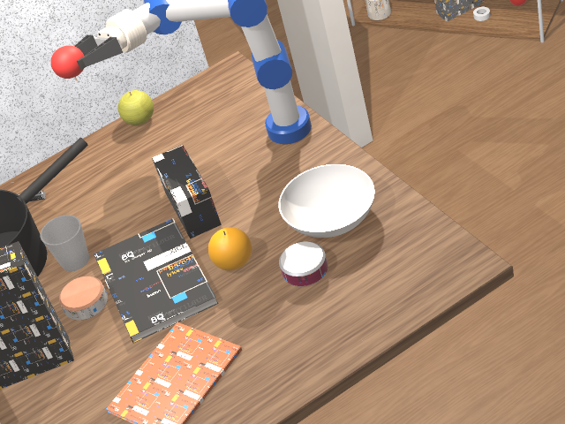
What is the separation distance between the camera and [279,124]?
93.80 inches

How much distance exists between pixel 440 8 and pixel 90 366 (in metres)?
2.378

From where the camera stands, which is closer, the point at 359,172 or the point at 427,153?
the point at 359,172

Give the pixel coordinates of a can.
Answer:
(303, 263)

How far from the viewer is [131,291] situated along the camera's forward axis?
7.077ft

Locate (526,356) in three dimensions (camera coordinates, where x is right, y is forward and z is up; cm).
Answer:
(61.9, 297.7, -36.6)

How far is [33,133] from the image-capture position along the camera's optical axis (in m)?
2.782

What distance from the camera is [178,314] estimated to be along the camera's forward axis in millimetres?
2089

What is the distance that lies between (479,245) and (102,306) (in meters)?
0.694

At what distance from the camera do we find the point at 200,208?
2215mm

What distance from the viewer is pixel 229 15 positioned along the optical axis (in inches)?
87.41

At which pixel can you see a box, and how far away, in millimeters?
(186, 191), 2205 millimeters

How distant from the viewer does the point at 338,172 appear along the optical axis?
223.7 cm

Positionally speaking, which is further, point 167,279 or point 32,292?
point 167,279

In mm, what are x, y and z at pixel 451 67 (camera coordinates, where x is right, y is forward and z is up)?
(560, 3889, 478)

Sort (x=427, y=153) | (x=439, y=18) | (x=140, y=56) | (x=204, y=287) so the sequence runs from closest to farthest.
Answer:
(x=204, y=287) < (x=140, y=56) < (x=427, y=153) < (x=439, y=18)

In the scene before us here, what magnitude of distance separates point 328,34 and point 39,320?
1637 millimetres

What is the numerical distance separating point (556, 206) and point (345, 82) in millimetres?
719

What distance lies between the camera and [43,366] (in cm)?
207.2
